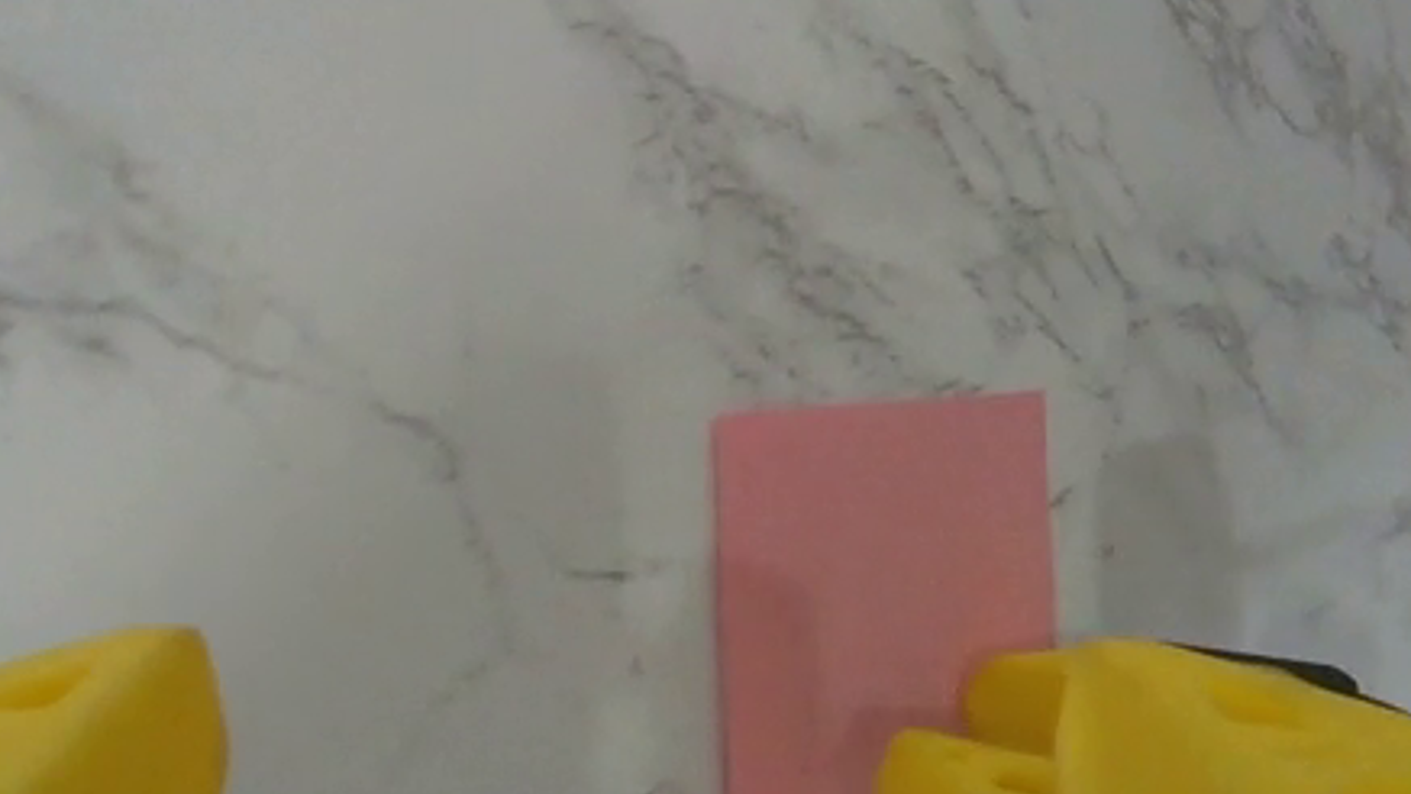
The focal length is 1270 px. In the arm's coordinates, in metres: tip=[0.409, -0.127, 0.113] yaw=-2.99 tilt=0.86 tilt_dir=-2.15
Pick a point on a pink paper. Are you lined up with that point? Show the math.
Pink paper: pixel (879, 524)
Where the gripper would land if lowered straight down: (200, 567)
Gap right in the picture ≈ 0.136 m
Gap up in the picture ≈ 0.001 m
Picture right, in the arm's axes = (cos(yaw), sin(yaw)) = (cos(-2.99), sin(-2.99)) = (-0.989, -0.151)
Picture up, in the arm's axes = (-sin(yaw), cos(yaw)) = (0.151, -0.989)
Move = gap right × picture right + gap up × picture up = 0.136 × (-0.989, -0.151) + 0.001 × (0.151, -0.989) = (-0.134, -0.022) m
Goal = tip + move = (0.409, -0.127) + (-0.134, -0.022) = (0.275, -0.149) m
Distance to move = √((-0.134)² + (-0.022)²) = 0.136 m
Lined up (within 0.02 m)? 0.136 ≥ 0.02, so no
